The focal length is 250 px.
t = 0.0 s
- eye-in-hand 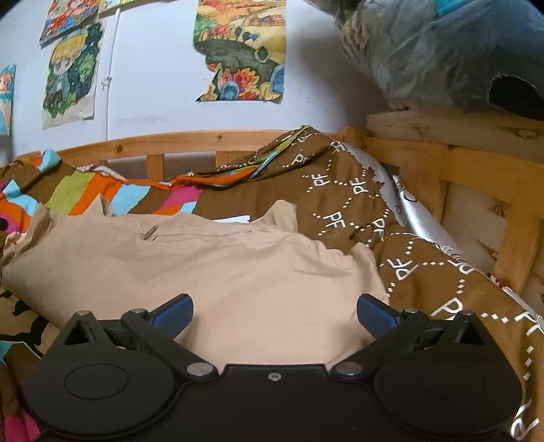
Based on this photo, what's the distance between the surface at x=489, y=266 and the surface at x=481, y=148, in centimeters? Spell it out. Sixteen centimetres
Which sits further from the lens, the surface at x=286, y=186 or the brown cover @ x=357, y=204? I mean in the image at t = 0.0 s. The surface at x=286, y=186
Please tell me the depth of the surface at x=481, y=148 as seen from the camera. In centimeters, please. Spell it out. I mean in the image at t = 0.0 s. Twenty-five centimetres
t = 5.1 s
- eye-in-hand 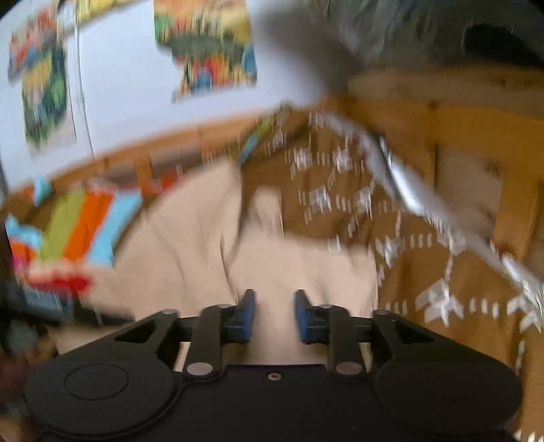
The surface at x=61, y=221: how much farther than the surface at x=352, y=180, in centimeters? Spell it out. Twelve centimetres
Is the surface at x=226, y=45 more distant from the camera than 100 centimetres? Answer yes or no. No
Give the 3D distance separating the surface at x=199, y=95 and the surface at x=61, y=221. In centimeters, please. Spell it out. Forty-nine centimetres
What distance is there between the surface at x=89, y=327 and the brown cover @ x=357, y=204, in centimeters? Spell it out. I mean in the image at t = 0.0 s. Thirty-six centimetres
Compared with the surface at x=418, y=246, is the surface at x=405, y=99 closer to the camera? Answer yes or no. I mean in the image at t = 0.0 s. No
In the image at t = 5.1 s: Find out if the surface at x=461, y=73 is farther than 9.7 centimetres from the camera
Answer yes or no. Yes
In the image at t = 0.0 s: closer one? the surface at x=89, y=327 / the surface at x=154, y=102 The surface at x=89, y=327
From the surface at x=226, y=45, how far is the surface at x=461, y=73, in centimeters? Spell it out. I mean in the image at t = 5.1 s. Fifty-eight centimetres
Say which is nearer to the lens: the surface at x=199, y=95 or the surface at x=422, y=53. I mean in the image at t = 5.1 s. The surface at x=422, y=53
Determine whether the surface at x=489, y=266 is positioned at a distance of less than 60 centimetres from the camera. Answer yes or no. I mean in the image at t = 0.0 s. Yes
